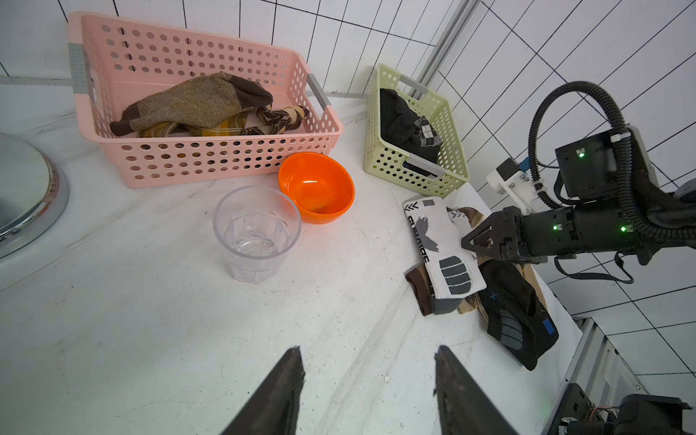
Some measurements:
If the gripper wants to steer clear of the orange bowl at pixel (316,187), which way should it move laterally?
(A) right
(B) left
A
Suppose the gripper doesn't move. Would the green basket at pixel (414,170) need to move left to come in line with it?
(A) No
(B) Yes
B
